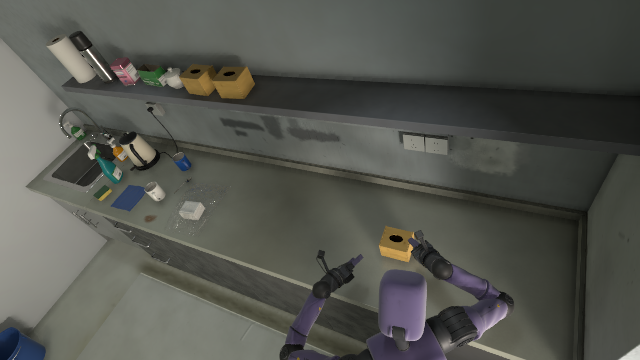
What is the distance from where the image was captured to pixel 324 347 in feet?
7.18

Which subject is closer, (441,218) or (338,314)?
(441,218)

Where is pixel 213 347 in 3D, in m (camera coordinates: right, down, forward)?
(-0.697, 1.097, 2.359)

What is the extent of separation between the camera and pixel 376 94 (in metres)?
1.30

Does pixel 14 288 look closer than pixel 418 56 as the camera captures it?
No

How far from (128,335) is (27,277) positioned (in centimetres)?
93.2

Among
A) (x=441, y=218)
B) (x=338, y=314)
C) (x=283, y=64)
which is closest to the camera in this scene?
(x=283, y=64)

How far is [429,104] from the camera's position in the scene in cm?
119.8

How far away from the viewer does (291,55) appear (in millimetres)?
1425

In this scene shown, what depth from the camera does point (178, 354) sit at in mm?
2387

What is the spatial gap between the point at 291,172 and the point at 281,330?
1.06 meters

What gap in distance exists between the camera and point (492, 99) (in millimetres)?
1141

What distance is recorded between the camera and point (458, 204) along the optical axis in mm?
1635

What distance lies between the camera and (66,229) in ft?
9.54

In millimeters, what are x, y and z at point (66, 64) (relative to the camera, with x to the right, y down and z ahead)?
(-1347, -614, 1914)

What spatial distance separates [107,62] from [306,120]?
1241 mm

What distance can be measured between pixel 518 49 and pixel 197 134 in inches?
70.82

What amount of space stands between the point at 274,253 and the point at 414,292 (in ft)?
3.23

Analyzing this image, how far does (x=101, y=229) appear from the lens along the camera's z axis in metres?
2.91

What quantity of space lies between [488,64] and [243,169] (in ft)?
4.75

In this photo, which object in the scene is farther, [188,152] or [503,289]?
[188,152]

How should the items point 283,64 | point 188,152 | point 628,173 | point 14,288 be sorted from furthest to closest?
point 14,288
point 188,152
point 283,64
point 628,173

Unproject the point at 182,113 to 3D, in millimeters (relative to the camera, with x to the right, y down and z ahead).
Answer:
(-810, -392, 2122)
